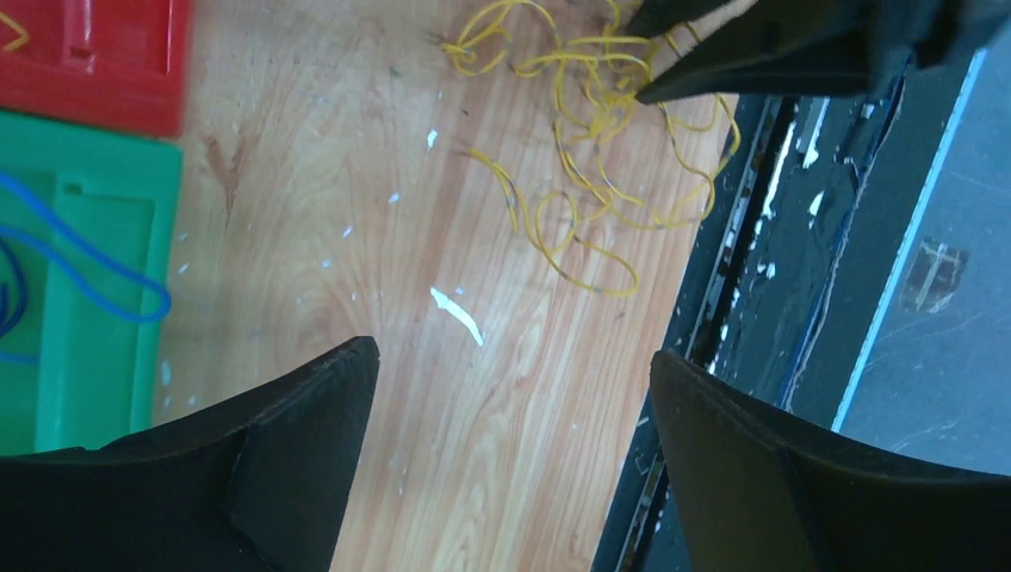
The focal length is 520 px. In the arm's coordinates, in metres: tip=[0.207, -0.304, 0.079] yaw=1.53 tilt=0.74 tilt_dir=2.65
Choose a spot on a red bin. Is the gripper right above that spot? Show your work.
Red bin: pixel (93, 53)
Where the gripper would land: (452, 300)
Gap right in the picture ≈ -0.094 m
Gap up in the picture ≈ 0.076 m
Picture right, in the arm's axes = (cos(yaw), sin(yaw)) = (cos(1.53), sin(1.53)) = (0.041, 0.999)
Picture up, in the arm's axes = (-sin(yaw), cos(yaw)) = (-0.999, 0.041)
Move = gap right × picture right + gap up × picture up = -0.094 × (0.041, 0.999) + 0.076 × (-0.999, 0.041) = (-0.080, -0.091) m
New position = tip + move = (0.207, -0.304) + (-0.080, -0.091) = (0.127, -0.395) m
Length of the move = √((-0.080)² + (-0.091)²) = 0.121 m
Lined up (within 0.02 m)? 0.121 ≥ 0.02, so no
